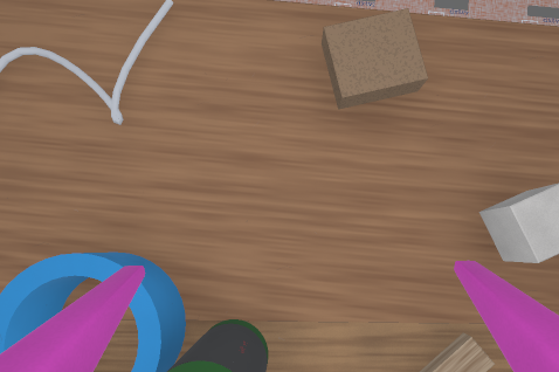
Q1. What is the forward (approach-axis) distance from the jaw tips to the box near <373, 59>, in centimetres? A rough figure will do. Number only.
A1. 17

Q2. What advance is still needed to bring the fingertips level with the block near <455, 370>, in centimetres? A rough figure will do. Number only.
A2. 7

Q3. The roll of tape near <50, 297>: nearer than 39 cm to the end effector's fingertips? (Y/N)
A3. Y

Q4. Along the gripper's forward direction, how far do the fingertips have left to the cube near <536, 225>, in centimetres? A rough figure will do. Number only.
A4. 10

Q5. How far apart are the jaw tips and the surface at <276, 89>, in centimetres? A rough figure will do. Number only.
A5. 19

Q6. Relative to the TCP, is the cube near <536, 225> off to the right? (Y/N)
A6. Y

